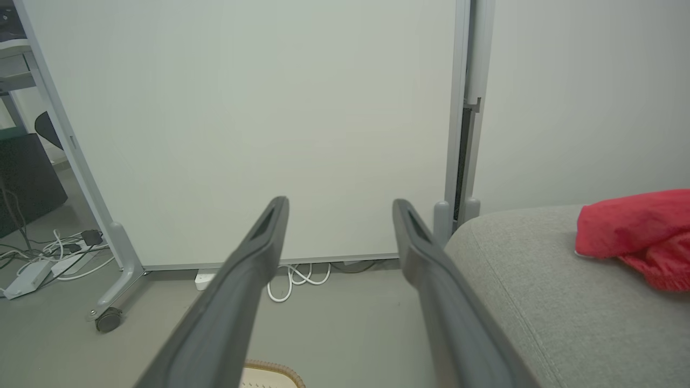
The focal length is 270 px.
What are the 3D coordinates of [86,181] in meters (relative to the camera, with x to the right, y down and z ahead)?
(-0.706, -0.029, 0.703)

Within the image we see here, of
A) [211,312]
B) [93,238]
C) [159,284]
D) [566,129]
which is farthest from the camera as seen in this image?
[93,238]

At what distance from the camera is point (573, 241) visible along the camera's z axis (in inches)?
12.82

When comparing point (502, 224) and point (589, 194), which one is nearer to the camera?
point (502, 224)

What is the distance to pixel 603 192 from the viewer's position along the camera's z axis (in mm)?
681

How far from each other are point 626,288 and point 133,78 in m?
0.917

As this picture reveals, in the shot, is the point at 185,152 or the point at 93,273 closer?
the point at 185,152

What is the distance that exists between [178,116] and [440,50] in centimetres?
62.0

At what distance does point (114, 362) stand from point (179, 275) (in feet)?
1.018

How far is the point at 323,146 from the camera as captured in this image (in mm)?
649

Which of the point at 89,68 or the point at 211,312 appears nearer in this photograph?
the point at 211,312

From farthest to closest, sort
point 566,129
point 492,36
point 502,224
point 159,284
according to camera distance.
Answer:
point 159,284
point 566,129
point 492,36
point 502,224

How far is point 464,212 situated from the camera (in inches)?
28.34

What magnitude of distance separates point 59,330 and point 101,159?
0.511 m

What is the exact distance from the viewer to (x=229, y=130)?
0.640 m

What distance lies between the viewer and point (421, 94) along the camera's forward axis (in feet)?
1.948

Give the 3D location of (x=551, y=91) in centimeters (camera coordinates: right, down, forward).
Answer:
(47.7, -22.8, 58.3)

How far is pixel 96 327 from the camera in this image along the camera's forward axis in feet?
2.318

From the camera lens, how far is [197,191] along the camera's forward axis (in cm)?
71.0

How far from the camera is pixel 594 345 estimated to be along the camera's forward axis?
0.696 ft

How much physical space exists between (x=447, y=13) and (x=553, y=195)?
0.540 m

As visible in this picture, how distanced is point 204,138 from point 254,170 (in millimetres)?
141

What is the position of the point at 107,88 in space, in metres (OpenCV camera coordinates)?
(-0.560, -0.247, 0.606)
